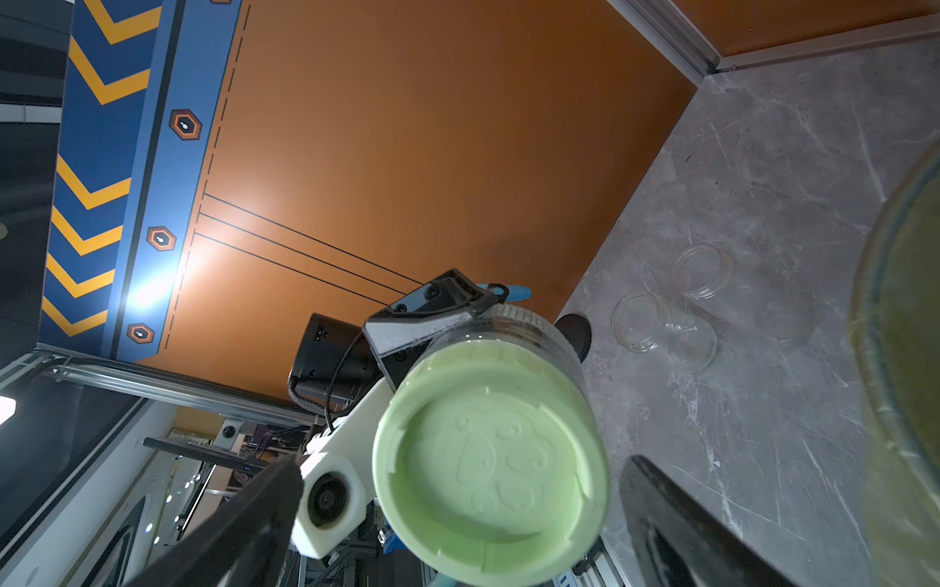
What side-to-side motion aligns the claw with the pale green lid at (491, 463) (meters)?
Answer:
Right: 0.010m
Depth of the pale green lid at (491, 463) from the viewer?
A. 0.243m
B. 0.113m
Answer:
B
